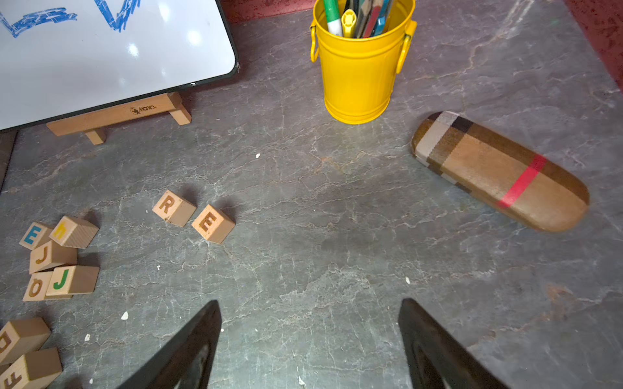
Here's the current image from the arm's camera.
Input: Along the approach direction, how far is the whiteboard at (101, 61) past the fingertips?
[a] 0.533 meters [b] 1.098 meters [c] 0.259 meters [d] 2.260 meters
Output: c
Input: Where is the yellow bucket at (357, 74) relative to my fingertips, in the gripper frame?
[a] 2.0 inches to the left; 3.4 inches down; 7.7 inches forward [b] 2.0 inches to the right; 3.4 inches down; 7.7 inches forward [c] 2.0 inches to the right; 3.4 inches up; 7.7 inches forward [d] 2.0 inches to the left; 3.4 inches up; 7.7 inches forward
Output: c
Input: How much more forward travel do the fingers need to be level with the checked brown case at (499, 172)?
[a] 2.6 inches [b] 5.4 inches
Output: b
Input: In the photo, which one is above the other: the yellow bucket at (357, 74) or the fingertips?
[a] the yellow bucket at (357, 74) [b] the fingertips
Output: a
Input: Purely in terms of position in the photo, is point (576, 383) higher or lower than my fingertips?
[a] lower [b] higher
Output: a
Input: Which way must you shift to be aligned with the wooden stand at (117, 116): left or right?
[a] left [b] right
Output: a
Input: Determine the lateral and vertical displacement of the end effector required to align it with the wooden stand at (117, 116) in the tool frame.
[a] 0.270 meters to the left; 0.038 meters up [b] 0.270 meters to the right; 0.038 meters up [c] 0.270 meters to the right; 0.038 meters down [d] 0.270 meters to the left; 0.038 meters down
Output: a
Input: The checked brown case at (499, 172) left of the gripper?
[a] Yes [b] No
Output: b
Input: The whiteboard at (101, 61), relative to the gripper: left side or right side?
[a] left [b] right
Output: a
